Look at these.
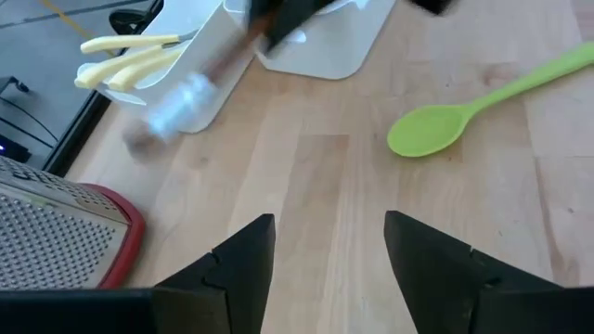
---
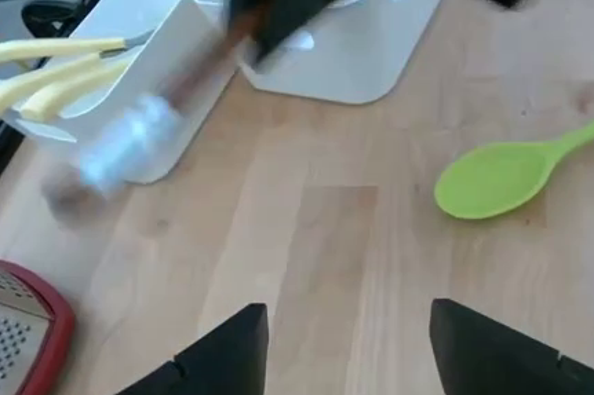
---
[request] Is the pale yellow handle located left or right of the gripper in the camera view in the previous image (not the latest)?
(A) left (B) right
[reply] A
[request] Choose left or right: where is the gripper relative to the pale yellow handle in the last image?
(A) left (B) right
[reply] B
